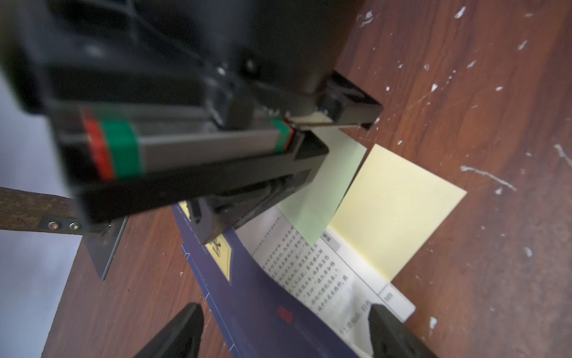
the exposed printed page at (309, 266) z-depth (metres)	0.15
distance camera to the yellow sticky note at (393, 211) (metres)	0.13
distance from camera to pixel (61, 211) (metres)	0.29
